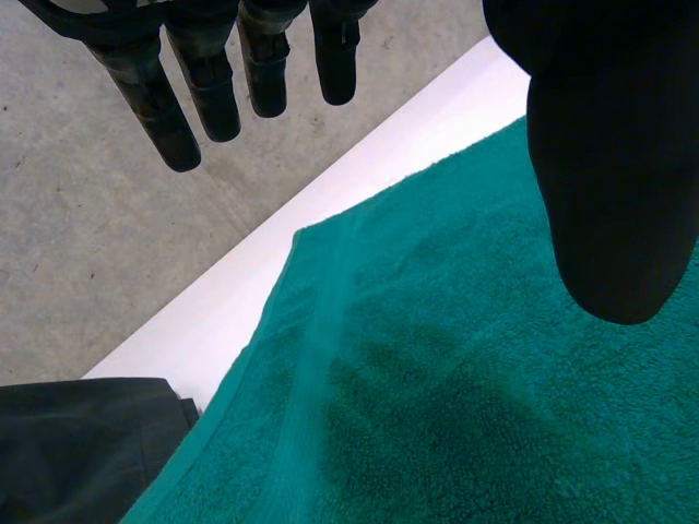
Input: how far is the surface at (70, 68) from the surface at (395, 215) in real life
(Unit: m)
Output: 0.471
Input: Tell me which of the surface at (229, 295) and the surface at (114, 289) is more distant from the lens.
Output: surface at (114, 289)
Input: I want to know how far the surface at (485, 490) is from the camera. (Unit: m)
Output: 0.158
Input: So which is further, the surface at (70, 68) or the surface at (499, 167)?
Output: surface at (70, 68)
Input: Which sits closer to the camera, the surface at (544, 442) or the surface at (395, 215), in this frame?
Output: surface at (544, 442)
Input: what's the real distance the surface at (499, 167) to the surface at (114, 289)
(Unit: m)
Output: 0.547
Input: Tell me how far it is between the surface at (544, 442) and the surface at (485, 490). (Unit: m)
Output: 0.029
